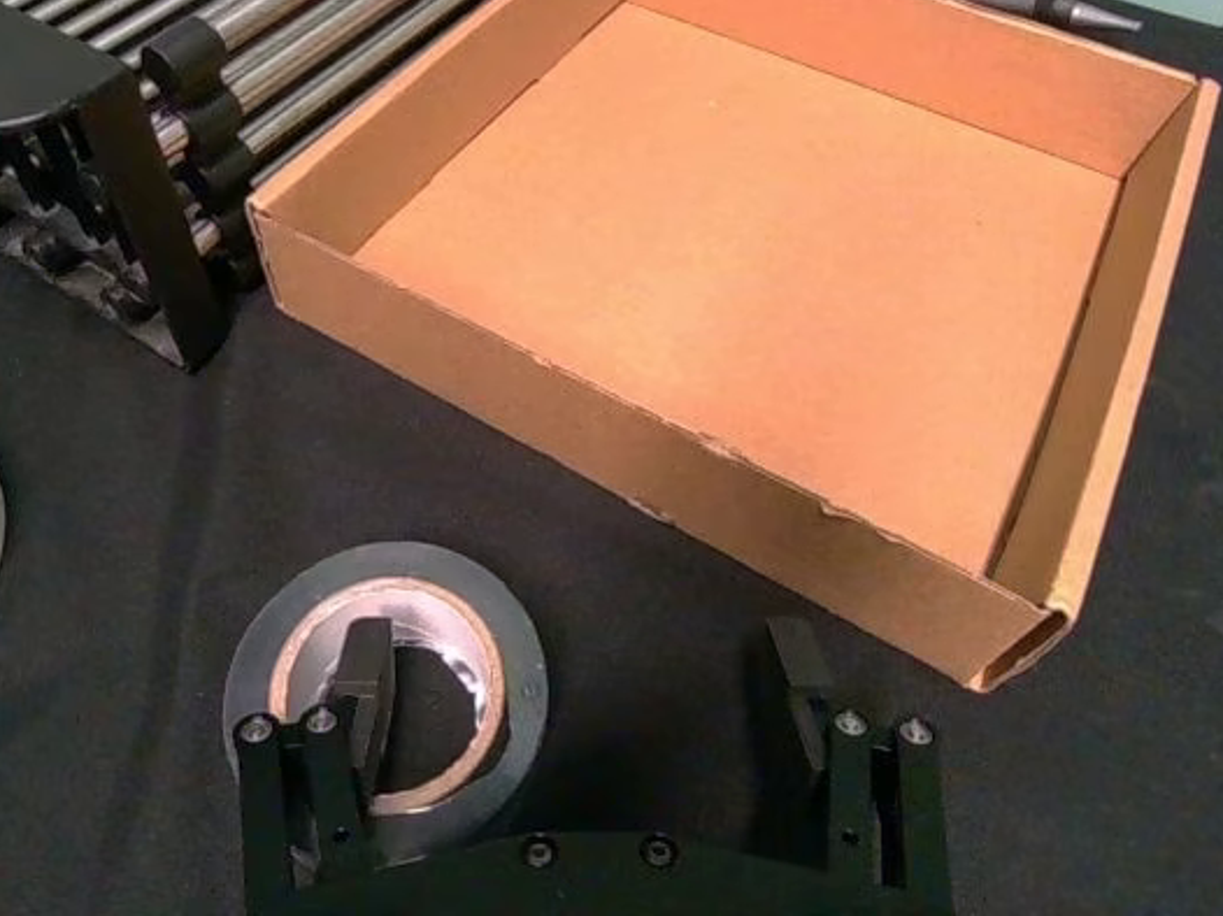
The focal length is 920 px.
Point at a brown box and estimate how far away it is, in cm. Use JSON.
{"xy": [791, 240], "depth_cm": 28.1}
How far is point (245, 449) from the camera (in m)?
0.231
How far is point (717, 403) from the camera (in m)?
0.242
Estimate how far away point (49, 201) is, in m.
0.249
